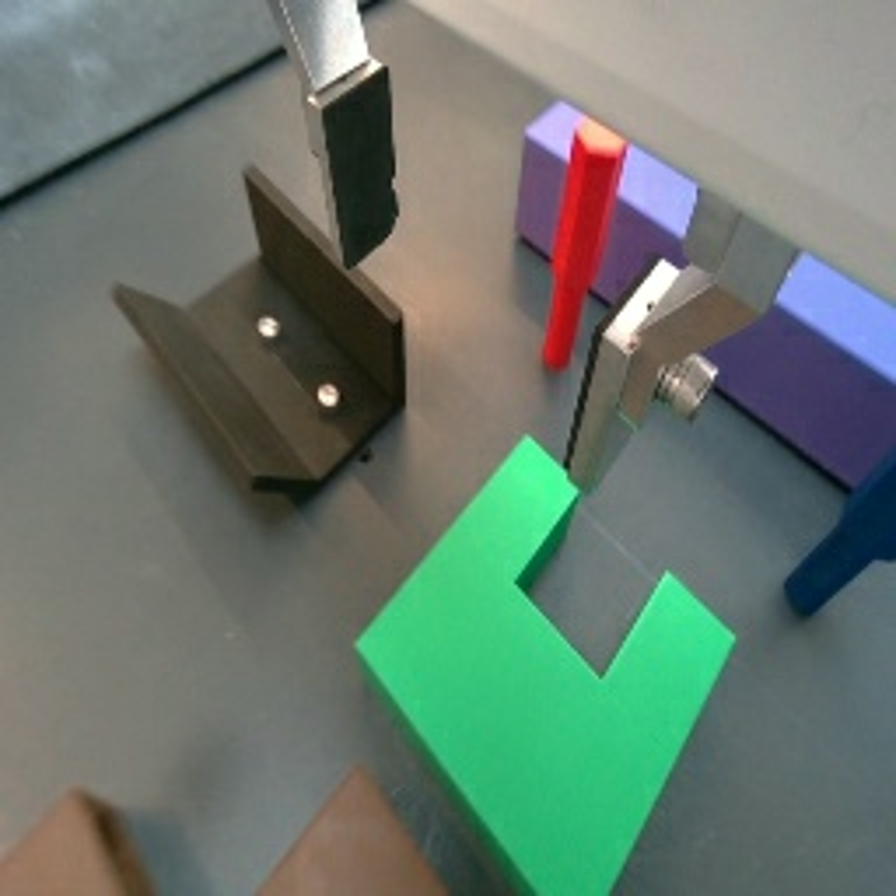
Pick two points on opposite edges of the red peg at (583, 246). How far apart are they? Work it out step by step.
Physical span ≈ 2.0 cm
Endpoints: (555, 241), (600, 249)
Span in pixels = sqrt((600 - 555)^2 + (249 - 241)^2) = 46 px
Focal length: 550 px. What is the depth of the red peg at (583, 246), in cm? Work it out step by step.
Distance from the camera = focal length * physical span / span in pixels = 550 * 2.0 / 46 = 23.9 cm
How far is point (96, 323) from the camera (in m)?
0.305
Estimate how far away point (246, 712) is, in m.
0.214
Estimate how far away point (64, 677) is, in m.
0.219
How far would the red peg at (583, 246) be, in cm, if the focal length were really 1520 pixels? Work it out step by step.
Distance from the camera = focal length * physical span / span in pixels = 1520 * 2.0 / 46 = 66.1 cm
